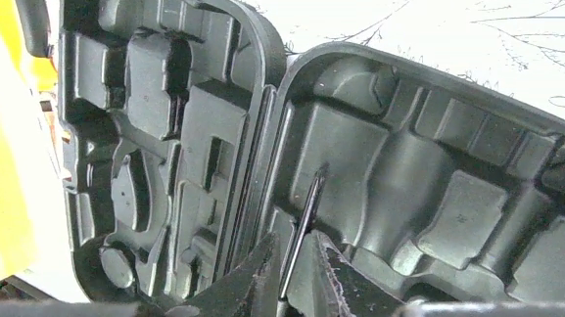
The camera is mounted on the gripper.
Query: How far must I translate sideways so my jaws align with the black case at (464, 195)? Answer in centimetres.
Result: Best guess: 6.4 centimetres right.
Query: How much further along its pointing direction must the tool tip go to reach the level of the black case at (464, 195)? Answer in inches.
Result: About 0.4 inches, forward only.
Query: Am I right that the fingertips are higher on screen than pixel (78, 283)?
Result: Yes.
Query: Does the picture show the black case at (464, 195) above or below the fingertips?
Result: The black case at (464, 195) appears above the fingertips in the picture.
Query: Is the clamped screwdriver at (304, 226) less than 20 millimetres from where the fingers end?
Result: no
